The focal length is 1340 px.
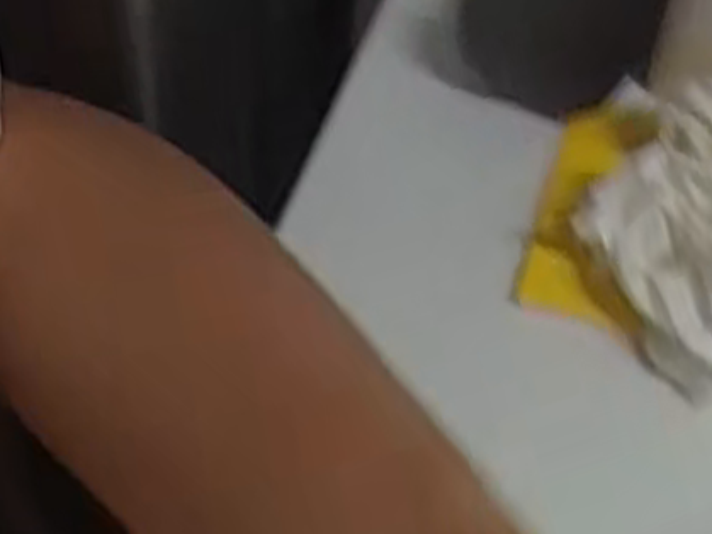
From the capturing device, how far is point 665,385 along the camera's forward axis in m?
0.334

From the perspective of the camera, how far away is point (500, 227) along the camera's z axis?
352 millimetres

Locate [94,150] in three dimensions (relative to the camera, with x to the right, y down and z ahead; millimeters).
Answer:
(-59, -26, 304)

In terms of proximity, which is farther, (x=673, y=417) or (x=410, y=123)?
(x=410, y=123)

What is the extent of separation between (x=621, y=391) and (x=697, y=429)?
0.021m

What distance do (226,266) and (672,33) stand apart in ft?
0.517

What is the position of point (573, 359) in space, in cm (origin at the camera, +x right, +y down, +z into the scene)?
(5.6, 2.4, 34.2)

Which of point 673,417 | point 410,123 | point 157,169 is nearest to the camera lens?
point 157,169

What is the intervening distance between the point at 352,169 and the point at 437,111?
0.114 ft

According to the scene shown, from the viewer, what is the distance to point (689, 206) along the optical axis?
33.7 cm

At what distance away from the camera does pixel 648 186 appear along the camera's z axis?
1.100ft

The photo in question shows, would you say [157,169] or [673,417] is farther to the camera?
[673,417]

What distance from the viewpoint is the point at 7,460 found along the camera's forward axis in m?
0.496

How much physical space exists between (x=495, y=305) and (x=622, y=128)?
6.5 cm

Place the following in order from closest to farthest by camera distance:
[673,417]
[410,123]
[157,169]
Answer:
[157,169], [673,417], [410,123]

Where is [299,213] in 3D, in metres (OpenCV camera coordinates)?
(-0.015, -0.014, 0.349)

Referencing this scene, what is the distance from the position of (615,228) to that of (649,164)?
2.1cm

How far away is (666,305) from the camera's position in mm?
330

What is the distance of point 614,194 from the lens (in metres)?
0.334

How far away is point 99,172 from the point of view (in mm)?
298

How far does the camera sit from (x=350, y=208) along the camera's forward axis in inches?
13.79

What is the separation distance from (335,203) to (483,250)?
0.133 feet
